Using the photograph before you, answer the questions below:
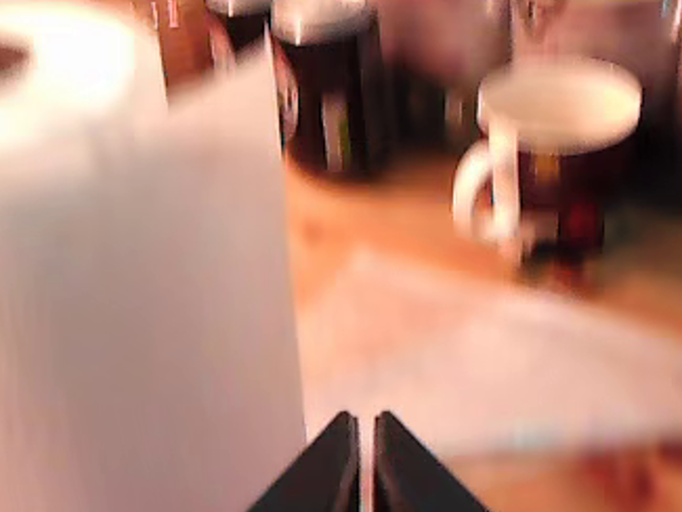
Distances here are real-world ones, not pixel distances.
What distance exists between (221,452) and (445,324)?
0.229m

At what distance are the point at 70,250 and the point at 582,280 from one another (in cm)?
34.1

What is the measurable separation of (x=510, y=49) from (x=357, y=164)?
0.377ft

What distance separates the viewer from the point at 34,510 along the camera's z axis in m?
0.241

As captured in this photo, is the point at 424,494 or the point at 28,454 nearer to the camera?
the point at 424,494

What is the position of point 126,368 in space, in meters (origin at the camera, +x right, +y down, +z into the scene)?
(-0.052, 0.027, 0.230)

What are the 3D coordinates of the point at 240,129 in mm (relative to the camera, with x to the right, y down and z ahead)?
(-25, -31, 232)

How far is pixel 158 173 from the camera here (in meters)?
0.213

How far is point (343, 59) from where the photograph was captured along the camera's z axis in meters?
0.541

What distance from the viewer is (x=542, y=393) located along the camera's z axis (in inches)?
16.91

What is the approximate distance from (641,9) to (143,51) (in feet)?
1.145

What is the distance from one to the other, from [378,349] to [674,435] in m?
0.140

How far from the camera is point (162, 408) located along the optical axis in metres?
0.242

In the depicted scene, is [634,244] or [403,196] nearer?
[634,244]

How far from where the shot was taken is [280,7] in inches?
21.72

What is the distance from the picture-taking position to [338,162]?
58.0 centimetres

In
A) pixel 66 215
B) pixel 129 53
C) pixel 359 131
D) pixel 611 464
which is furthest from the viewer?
pixel 359 131

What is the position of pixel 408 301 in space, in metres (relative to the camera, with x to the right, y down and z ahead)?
(0.035, 0.023, 0.491)

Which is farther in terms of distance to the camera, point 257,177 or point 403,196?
point 403,196

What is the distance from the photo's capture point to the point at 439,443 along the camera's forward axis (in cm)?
41.1

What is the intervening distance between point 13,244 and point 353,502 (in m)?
0.120

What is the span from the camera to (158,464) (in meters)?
0.249

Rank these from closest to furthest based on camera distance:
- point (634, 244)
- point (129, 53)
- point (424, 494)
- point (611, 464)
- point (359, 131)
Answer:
point (424, 494) → point (129, 53) → point (611, 464) → point (634, 244) → point (359, 131)
